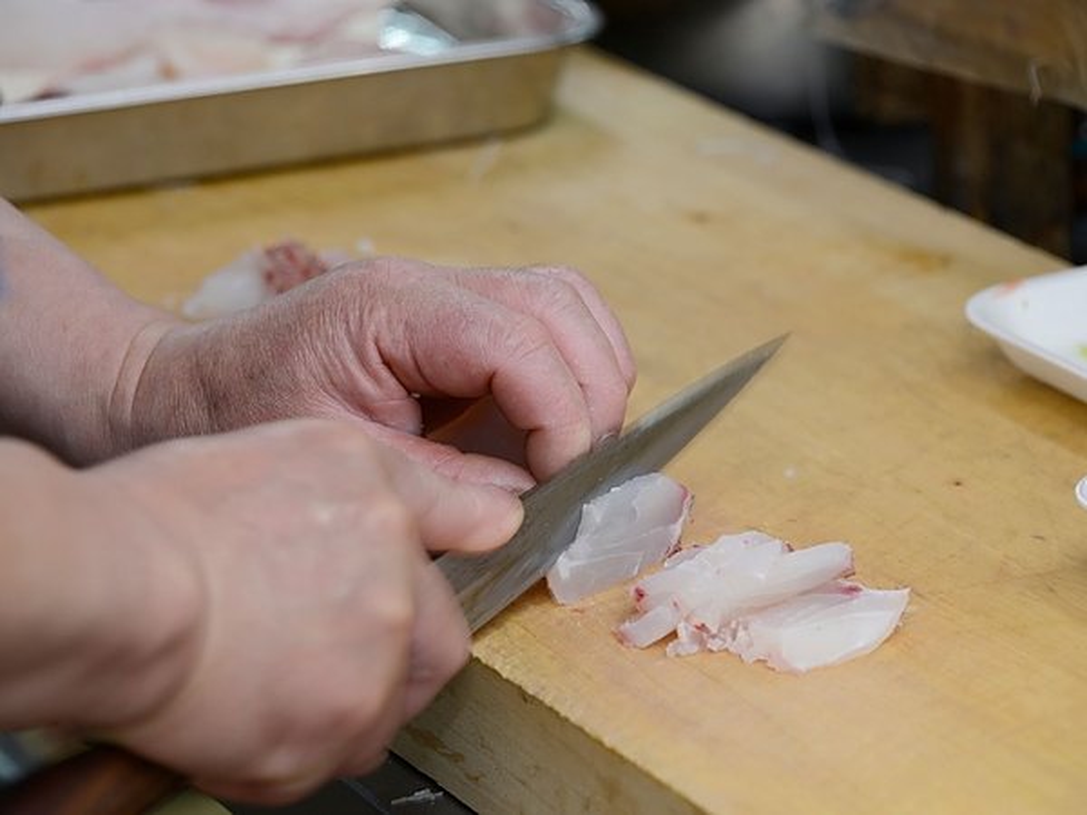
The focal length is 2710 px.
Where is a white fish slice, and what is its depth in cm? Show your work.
Pixel: (754, 578)
Edges: (671, 600), (852, 553)
Apparent size = √((852 - 671)² + (600 - 553)²) = 187 px
True size ≈ 4.7 cm
Depth = focal length × true size / apparent size = 2710 × 4.7 / 187 = 68.1 cm
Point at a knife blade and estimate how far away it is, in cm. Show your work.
Pixel: (587, 484)
Edges: (461, 600), (787, 335)
Apparent size = √((787 - 461)² + (600 - 335)²) = 420 px
True size ≈ 10.8 cm
Depth = focal length × true size / apparent size = 2710 × 10.8 / 420 = 69.7 cm
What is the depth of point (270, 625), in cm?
57.0
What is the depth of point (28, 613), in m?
0.537
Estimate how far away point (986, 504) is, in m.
0.737
